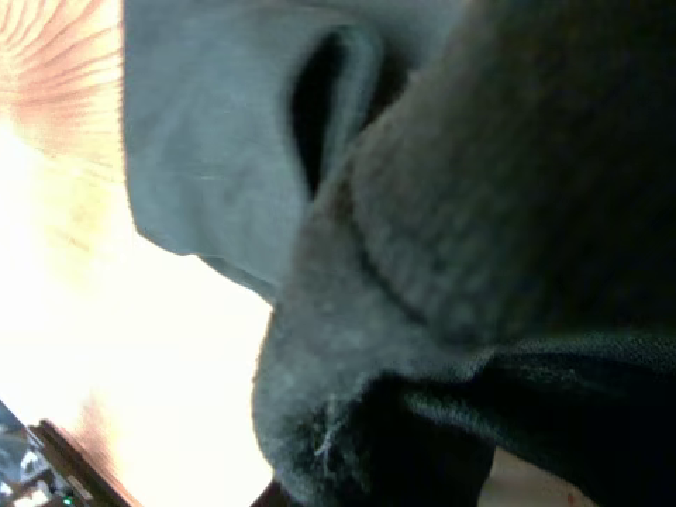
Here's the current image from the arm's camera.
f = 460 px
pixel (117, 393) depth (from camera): 44.5cm
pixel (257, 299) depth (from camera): 28.0cm
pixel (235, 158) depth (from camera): 20.3cm
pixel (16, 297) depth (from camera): 56.2cm
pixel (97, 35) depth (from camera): 31.7cm
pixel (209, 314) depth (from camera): 31.7cm
